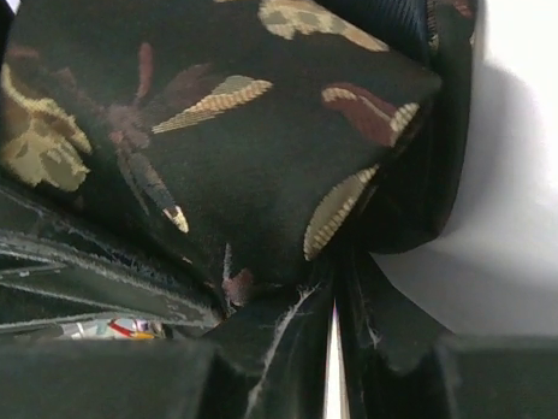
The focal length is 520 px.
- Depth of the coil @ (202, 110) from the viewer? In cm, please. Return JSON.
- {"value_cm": 9.3}
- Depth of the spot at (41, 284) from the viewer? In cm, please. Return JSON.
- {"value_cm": 12.9}
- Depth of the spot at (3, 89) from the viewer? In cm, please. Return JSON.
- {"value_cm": 11.1}
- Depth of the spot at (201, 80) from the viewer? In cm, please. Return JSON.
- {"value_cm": 9.4}
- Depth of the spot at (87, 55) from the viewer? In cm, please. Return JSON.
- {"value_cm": 10.3}
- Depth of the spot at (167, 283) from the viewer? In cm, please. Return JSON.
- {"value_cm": 11.2}
